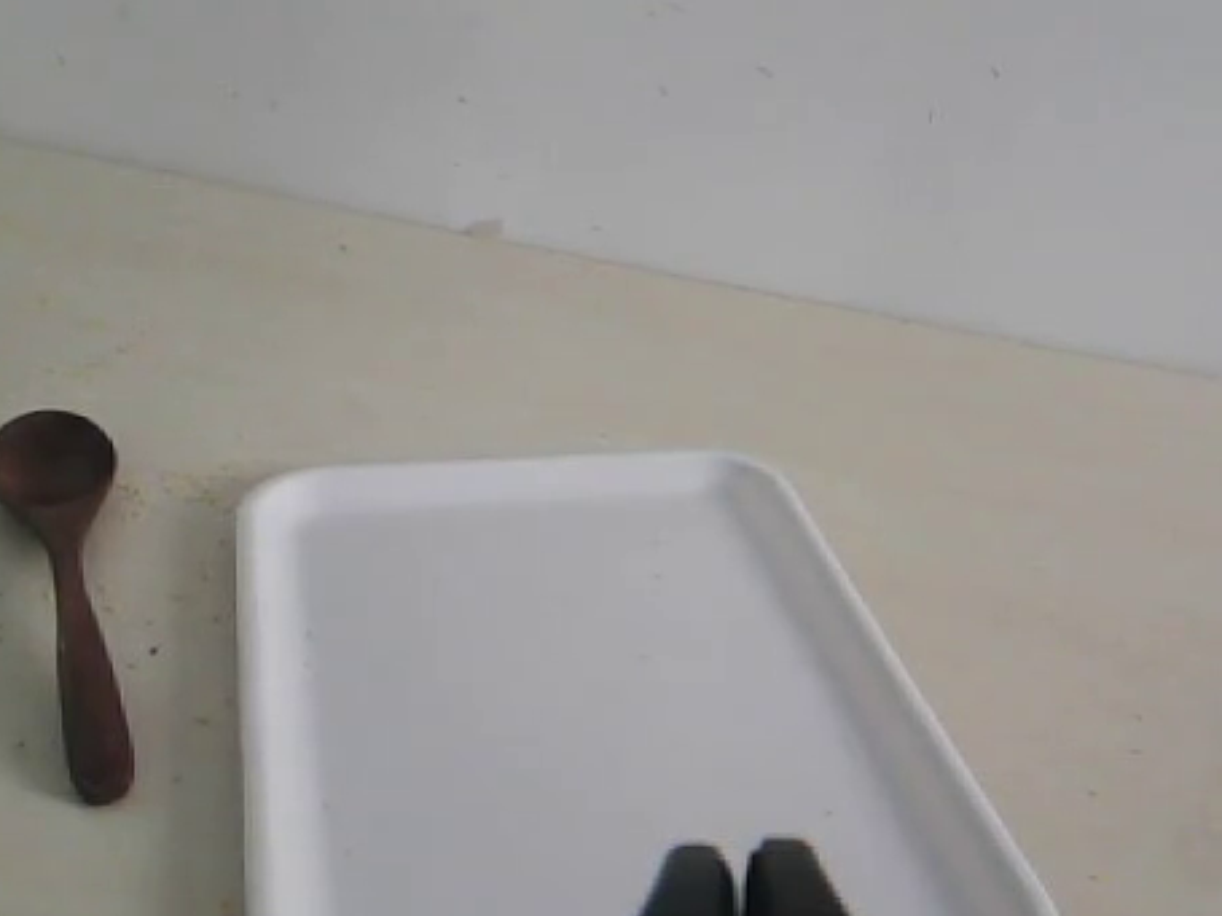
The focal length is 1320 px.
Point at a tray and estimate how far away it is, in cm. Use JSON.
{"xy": [530, 672], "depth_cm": 41.4}
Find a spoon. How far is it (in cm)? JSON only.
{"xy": [47, 458], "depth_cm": 44.9}
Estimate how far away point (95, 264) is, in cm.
59.8
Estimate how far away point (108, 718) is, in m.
0.367
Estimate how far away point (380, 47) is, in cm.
63.5
